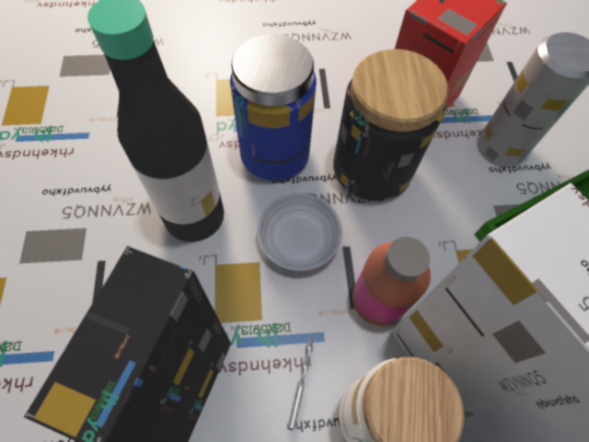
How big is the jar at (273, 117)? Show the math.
True size ≈ 13.7 cm
Opposite edges: (273, 34), (273, 180)
Size in the image = 180 - 34 = 146 px
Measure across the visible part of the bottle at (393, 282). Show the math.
True size ≈ 4.7 cm
Opposite edges: (368, 258), (415, 302)
Size in the image = √((415 - 368)² + (302 - 258)²) = 64 px
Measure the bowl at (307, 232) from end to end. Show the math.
True size ≈ 8.0 cm
Opposite edges: (257, 232), (341, 232)
Size in the image = 341 - 257 = 84 px
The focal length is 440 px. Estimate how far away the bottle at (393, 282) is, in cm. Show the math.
Distance from the camera = focal length × true size / size in the image = 440 × 4.7 / 64 = 32.3 cm
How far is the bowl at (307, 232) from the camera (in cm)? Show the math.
Distance from the camera = focal length × true size / size in the image = 440 × 8.0 / 84 = 41.9 cm
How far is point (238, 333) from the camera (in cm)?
39.0
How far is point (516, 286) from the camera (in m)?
0.208
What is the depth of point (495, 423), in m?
0.295
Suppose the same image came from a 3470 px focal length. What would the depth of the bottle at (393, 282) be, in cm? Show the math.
Distance from the camera = focal length × true size / size in the image = 3470 × 4.7 / 64 = 254.8 cm
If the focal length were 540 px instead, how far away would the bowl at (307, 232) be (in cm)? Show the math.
Distance from the camera = focal length × true size / size in the image = 540 × 8.0 / 84 = 51.4 cm
